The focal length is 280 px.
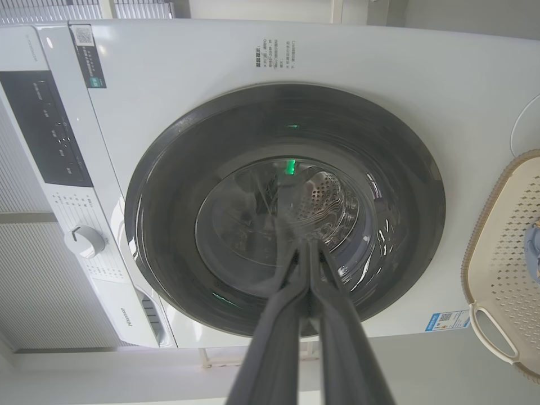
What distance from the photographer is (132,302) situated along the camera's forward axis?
1.832 feet

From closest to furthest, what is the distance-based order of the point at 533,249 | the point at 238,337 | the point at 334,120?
the point at 334,120, the point at 533,249, the point at 238,337

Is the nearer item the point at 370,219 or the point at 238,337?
the point at 370,219

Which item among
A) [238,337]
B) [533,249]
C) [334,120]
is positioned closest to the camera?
[334,120]

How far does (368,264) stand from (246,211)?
239 millimetres

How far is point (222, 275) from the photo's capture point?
1.670 ft

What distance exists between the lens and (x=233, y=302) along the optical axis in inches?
20.55

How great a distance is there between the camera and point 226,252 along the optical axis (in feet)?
1.653

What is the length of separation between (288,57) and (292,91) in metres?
0.066

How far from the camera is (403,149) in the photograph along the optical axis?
34.4 centimetres

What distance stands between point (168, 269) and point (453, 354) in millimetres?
772

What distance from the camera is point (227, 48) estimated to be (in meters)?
0.347

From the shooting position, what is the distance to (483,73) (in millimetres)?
346

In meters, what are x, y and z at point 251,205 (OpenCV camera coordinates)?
(-0.031, 0.005, 0.472)

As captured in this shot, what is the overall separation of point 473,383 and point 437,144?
2.089ft

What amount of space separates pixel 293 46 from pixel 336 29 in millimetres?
54

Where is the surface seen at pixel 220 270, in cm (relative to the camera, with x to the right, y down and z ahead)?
(-9.0, 12.3, 50.6)

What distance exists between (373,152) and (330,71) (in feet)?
0.376

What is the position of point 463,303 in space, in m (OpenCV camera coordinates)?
(0.428, 0.224, 0.551)

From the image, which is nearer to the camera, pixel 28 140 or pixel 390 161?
pixel 390 161

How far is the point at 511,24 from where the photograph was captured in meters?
0.527

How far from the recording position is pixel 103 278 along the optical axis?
1.714 feet
